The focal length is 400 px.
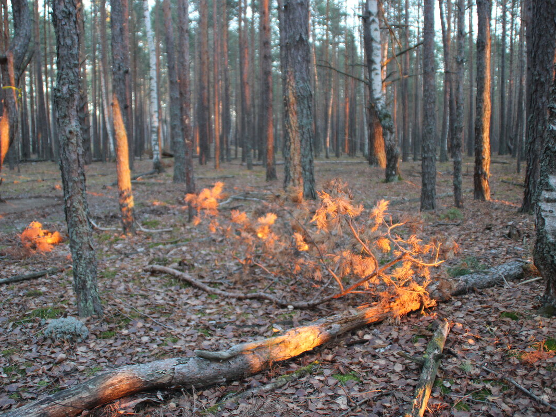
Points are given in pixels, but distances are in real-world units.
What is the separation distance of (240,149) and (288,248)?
155ft

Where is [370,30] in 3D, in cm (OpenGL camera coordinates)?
(339, 653, -1464)

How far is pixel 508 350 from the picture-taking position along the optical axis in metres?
3.54

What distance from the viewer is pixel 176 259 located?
296 inches

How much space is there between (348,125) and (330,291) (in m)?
32.2

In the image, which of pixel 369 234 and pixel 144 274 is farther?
pixel 144 274

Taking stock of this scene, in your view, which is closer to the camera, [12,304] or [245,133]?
[12,304]

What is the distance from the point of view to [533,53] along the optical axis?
7.62 meters

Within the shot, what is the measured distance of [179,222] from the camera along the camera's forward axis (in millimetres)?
10309

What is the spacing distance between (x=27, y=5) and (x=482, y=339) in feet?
46.1

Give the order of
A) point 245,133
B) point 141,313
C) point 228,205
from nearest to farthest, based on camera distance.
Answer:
point 141,313 → point 228,205 → point 245,133

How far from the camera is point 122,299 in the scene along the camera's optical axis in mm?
5783

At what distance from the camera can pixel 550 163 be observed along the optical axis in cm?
371

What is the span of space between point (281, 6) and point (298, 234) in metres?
18.7

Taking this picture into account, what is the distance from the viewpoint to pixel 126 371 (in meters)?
3.55

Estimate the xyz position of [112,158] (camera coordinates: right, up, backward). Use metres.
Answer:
(-11.28, 3.39, -27.06)

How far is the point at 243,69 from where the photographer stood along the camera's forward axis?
23132mm

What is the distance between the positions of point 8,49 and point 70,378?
11226 millimetres

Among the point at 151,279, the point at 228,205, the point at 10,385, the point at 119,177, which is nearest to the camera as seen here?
the point at 10,385

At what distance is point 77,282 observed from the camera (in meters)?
4.94

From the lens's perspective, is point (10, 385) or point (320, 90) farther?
point (320, 90)

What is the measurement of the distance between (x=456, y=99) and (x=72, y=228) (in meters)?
9.24

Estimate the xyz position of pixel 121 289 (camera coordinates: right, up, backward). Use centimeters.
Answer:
(-241, -125, -614)
